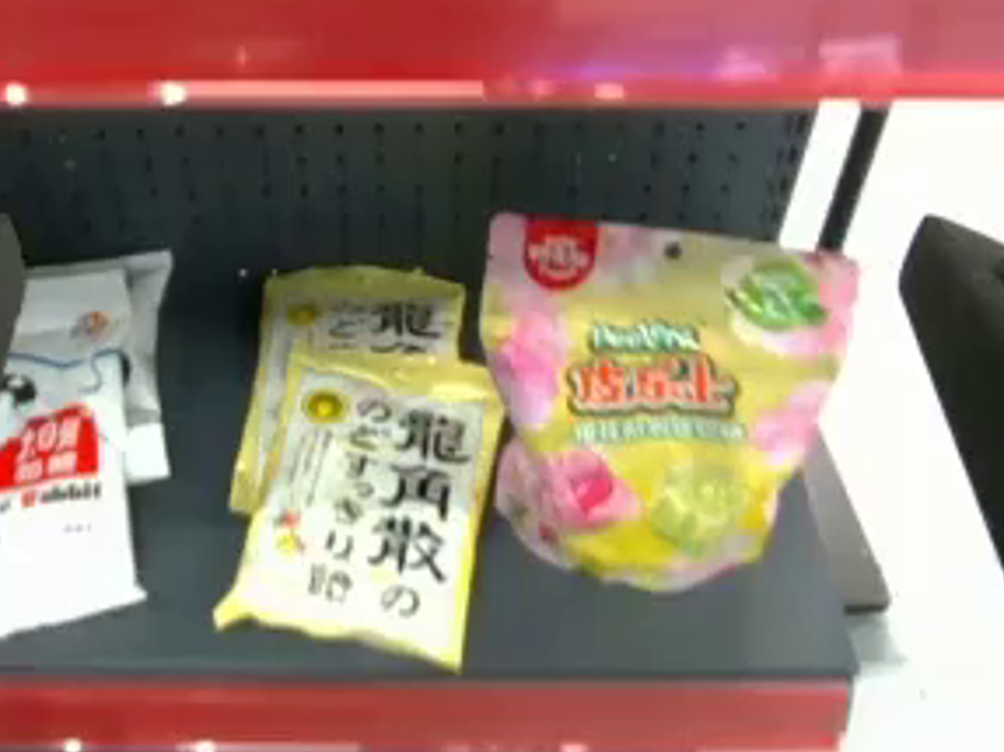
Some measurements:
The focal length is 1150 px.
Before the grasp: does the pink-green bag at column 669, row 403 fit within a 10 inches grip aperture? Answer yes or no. Yes.
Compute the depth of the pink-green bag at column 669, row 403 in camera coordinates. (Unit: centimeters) I'd estimate 56.4 centimeters.
